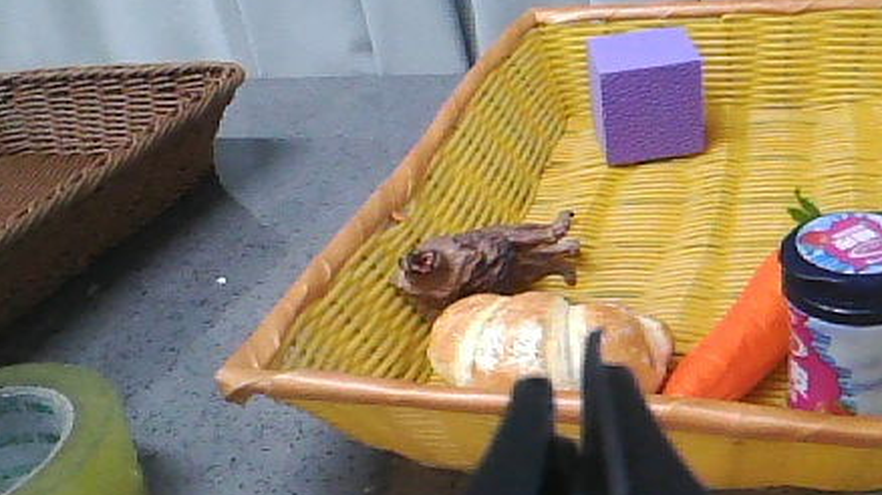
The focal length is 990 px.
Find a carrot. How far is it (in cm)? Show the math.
Location: (746, 347)
Opposite edges: (719, 321), (775, 367)
Apparent size = √((775 - 719)² + (367 - 321)²) = 72 px
Physical size ≈ 2.8 cm
Depth = focal length × physical size / apparent size = 990 × 2.8 / 72 = 38.5 cm
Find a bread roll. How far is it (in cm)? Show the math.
Location: (490, 341)
Opposite edges: (432, 339), (671, 343)
Apparent size = √((671 - 432)² + (343 - 339)²) = 239 px
Physical size ≈ 9.4 cm
Depth = focal length × physical size / apparent size = 990 × 9.4 / 239 = 38.9 cm
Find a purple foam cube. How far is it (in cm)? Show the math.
Location: (647, 71)
Opposite edges: (641, 31), (654, 158)
Apparent size = √((654 - 641)² + (158 - 31)²) = 128 px
Physical size ≈ 7.8 cm
Depth = focal length × physical size / apparent size = 990 × 7.8 / 128 = 60.3 cm
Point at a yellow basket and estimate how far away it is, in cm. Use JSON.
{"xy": [852, 99], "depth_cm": 62.7}
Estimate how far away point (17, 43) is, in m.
0.940
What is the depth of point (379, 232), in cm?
46.1
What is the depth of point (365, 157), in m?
0.688
